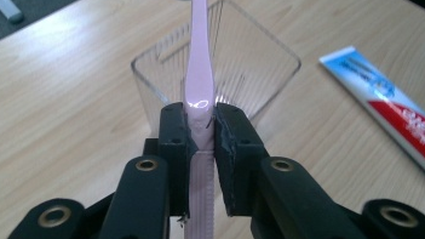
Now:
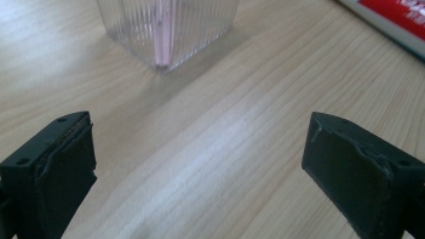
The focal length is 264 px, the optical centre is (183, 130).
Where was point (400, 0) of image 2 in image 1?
[402, 110]
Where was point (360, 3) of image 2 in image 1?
[370, 103]
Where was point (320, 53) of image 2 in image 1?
[330, 155]
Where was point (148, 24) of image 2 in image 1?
hidden
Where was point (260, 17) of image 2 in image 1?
[281, 112]
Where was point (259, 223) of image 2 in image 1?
out of view
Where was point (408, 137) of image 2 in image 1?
out of view
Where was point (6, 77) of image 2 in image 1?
[76, 183]
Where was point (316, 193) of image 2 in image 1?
out of view
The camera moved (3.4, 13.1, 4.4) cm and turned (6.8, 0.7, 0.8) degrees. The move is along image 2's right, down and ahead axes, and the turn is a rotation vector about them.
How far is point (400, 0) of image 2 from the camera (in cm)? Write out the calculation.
Match in image 1: (402, 110)
Lens distortion: small
Without the rotation = (402, 110) rotated by (-6.8, -0.7, -0.8) degrees = (396, 138)
Shift in y = 138 - 0 = 138 px
Pixels from centre = 138 - 130 = 8 px
Depth = (focal length × move down - pixels from centre × move ahead) / shift = (264 × 13.1 - 8 × 4.4) / 138 = (3458.4 - 35.2) / 138 = 3423.2 / 138 = 24.8 cm
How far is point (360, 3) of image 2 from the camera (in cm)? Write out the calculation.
Match in image 1: (370, 103)
Lens distortion: small
Without the rotation = (370, 103) rotated by (-6.8, -0.7, -0.8) degrees = (364, 132)
Shift in y = 132 - 3 = 129 px
Pixels from centre = 132 - 130 = 2 px
Depth = (focal length × move down - pixels from centre × move ahead) / shift = (264 × 13.1 - 2 × 4.4) / 129 = (3458.4 - 8.8) / 129 = 3449.6 / 129 = 26.7 cm
